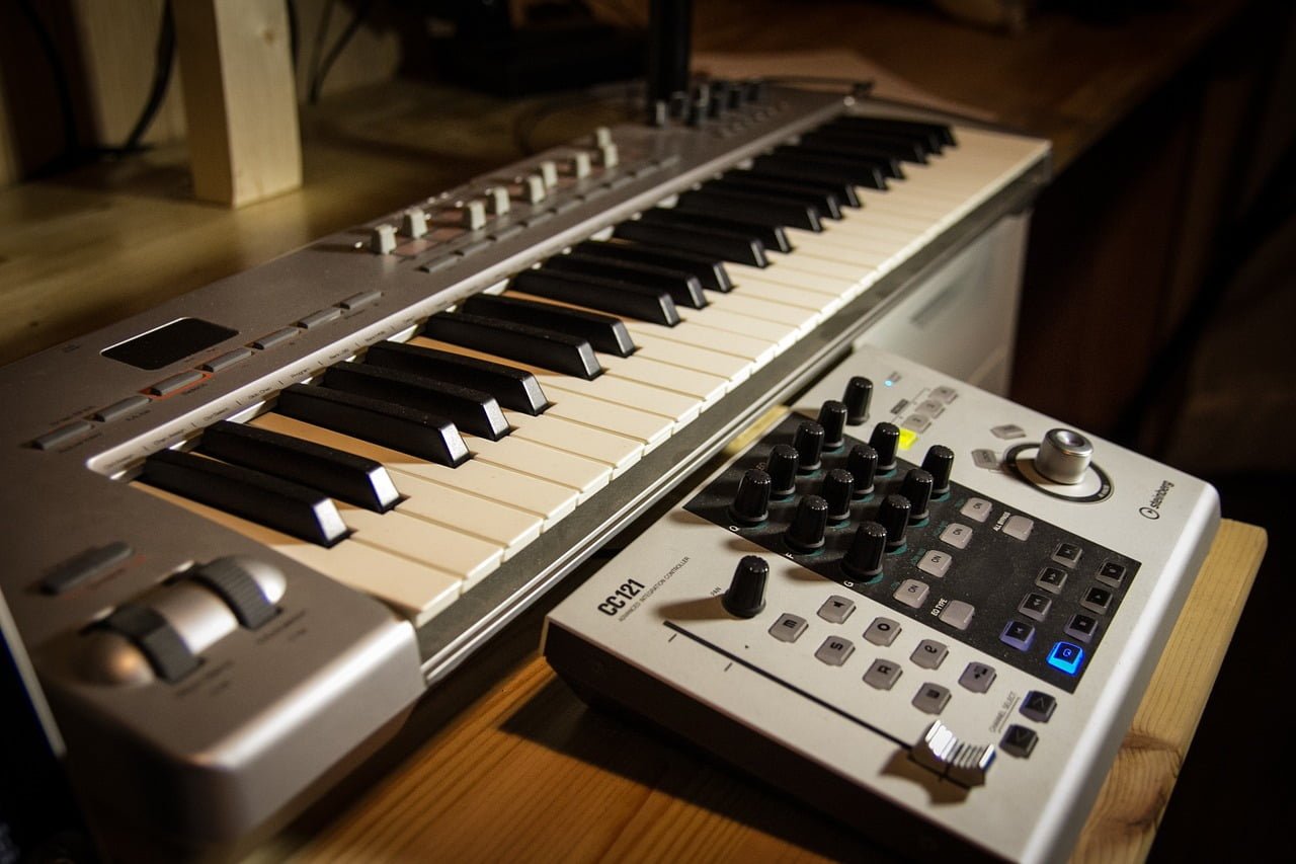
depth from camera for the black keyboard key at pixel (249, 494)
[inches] 21.5 inches from the camera.
